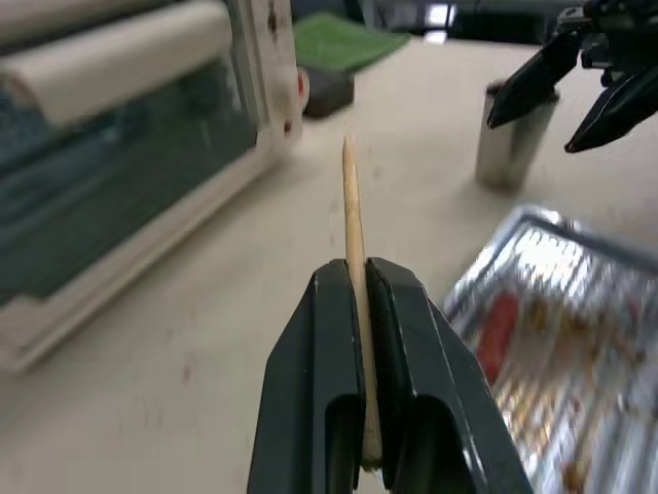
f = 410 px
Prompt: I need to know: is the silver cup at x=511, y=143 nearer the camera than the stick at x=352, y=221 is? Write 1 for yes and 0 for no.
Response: 0

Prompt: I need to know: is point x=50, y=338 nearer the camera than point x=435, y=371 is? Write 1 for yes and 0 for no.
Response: 0

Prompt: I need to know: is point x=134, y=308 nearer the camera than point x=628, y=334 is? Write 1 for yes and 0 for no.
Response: 0

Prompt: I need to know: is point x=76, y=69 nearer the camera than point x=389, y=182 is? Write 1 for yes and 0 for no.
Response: 1

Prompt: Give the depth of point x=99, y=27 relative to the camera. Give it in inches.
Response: About 7.7 inches.

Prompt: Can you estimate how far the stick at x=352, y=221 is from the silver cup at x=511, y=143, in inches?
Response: 11.0 inches

